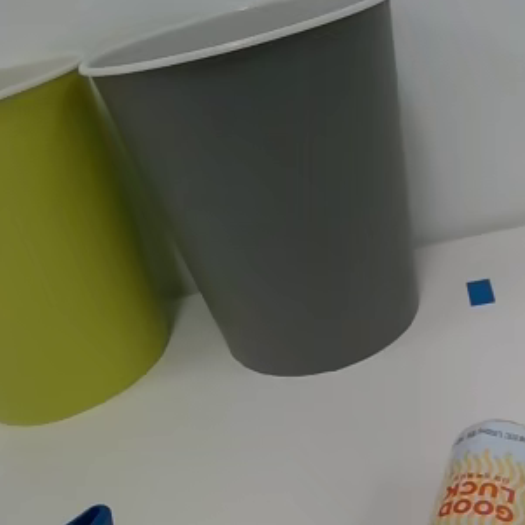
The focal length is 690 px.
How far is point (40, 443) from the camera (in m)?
0.493
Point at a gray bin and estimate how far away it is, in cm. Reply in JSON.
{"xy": [281, 166], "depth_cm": 40.2}
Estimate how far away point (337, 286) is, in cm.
45.9
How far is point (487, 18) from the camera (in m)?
0.540
